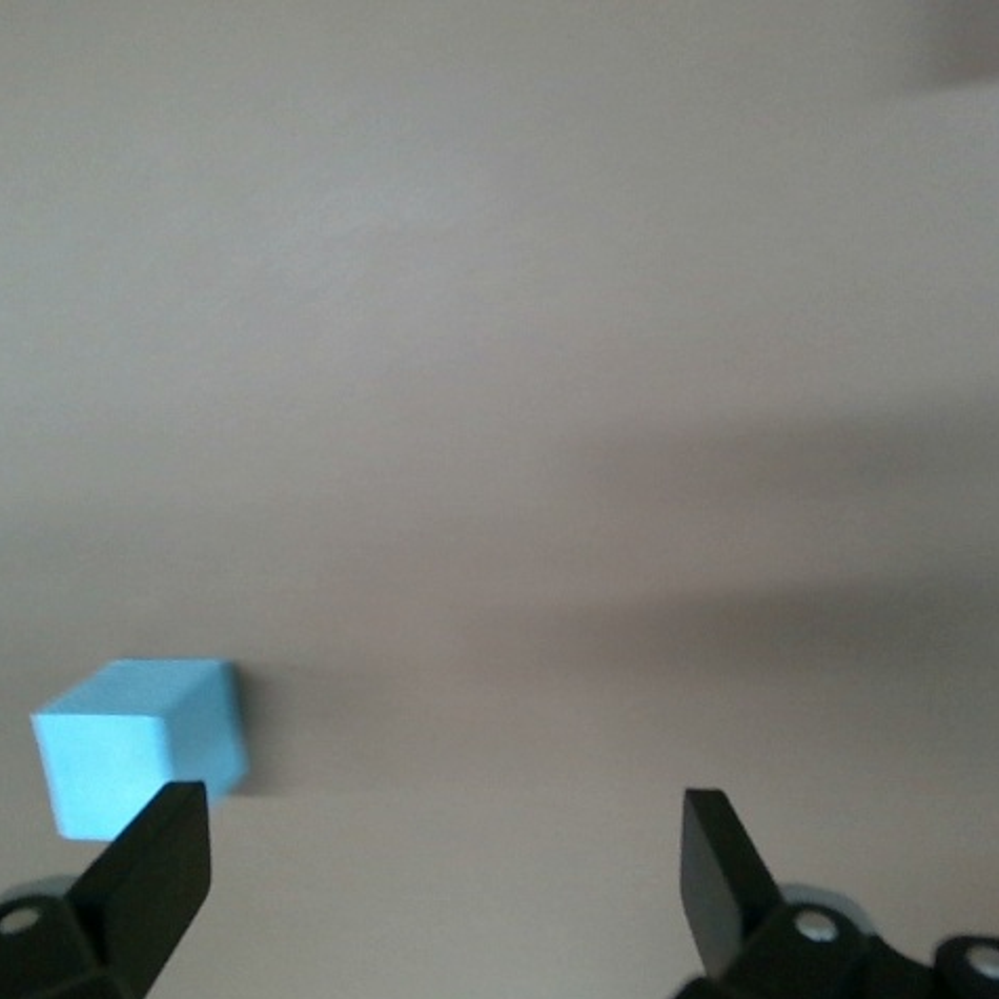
> remaining end effector advance to the blue block @ (148, 724)? Give it in cm. Return JSON.
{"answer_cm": 17.2}
> Side of the blue block @ (148, 724) with respect to the end effector: left or right? Return JSON.
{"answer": "left"}
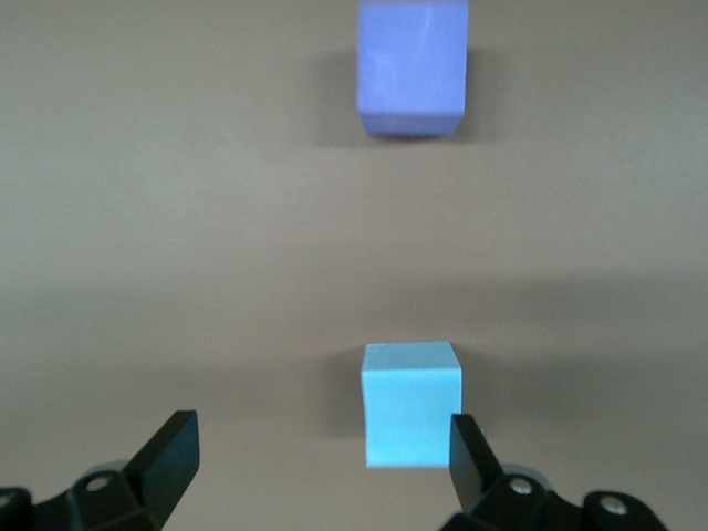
> remaining end effector advance to the blue block @ (412, 381)? Give it in cm. Return JSON.
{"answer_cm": 8.8}
> Side of the blue block @ (412, 381) with respect to the end effector: left or right? Return JSON.
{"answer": "right"}
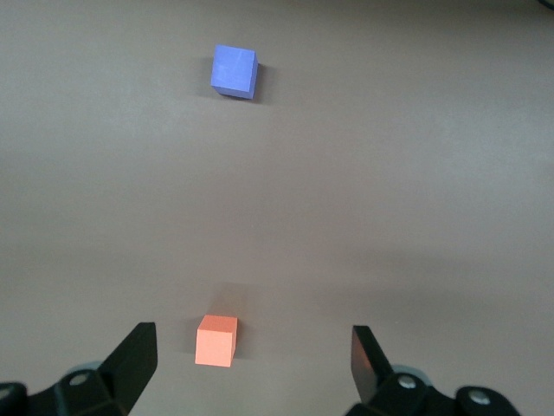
> remaining end effector advance to the blue block? Give it in cm. Return JSON.
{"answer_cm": 37.0}
> Side of the blue block with respect to the end effector: left or right? Return JSON.
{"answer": "left"}
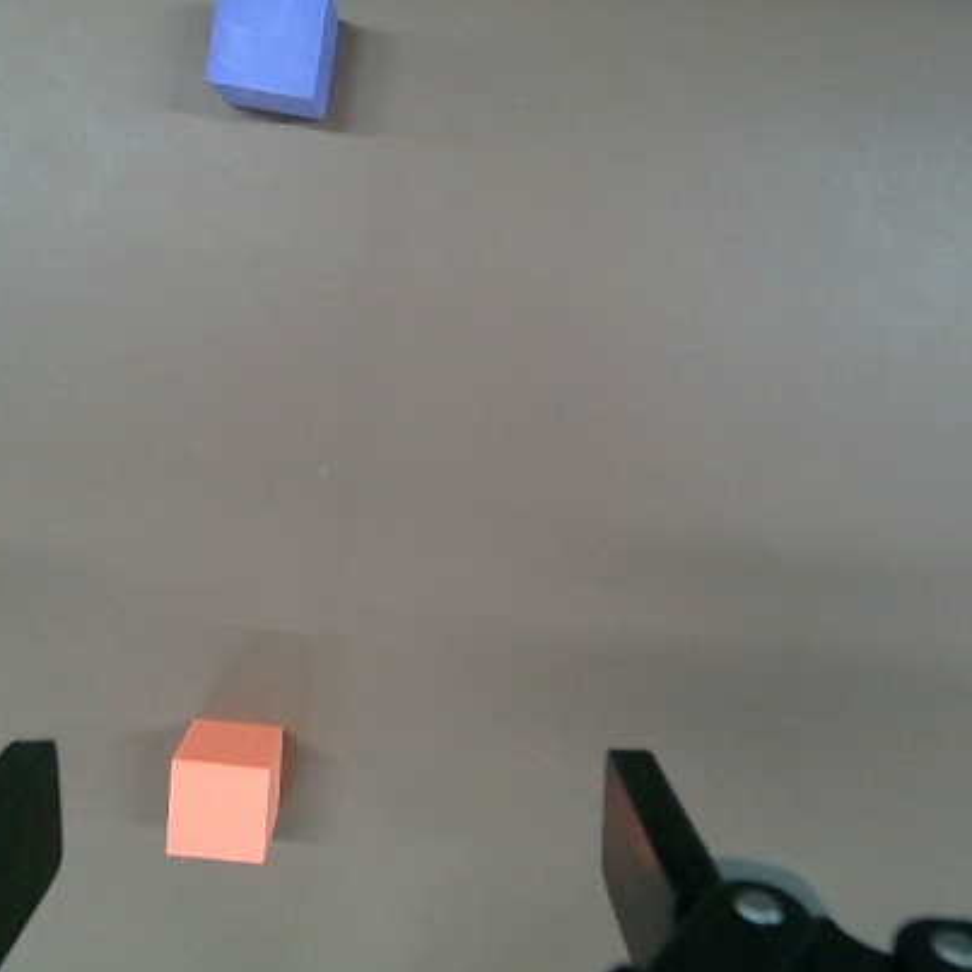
> remaining end effector advance to the blue block? Give it in cm. Return JSON.
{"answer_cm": 37.1}
> Side of the blue block with respect to the end effector: left or right? Return JSON.
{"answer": "left"}
